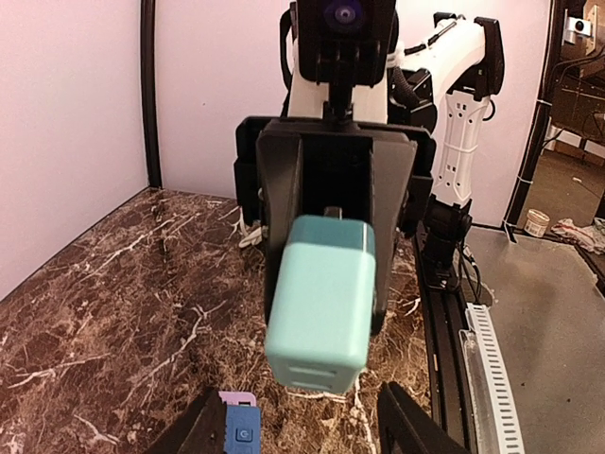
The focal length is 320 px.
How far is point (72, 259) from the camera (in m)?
0.536
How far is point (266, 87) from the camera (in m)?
0.745
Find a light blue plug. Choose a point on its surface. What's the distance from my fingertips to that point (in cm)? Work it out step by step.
Where the fingertips would meet: at (302, 400), depth ≈ 9.2 cm
Light blue plug: at (318, 331), depth ≈ 7.5 cm
Ahead = object depth - fingertip depth = 7.5 - 9.2 = -1.7 cm
Right of the fingertips ≈ 0.3 cm
Down from the fingertips ≈ -2.9 cm
Total distance = √(ahead² + right² + down²) = √((-1.7)² + 0.3² + (-2.9)²) = 3.4 cm
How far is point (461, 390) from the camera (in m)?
0.357
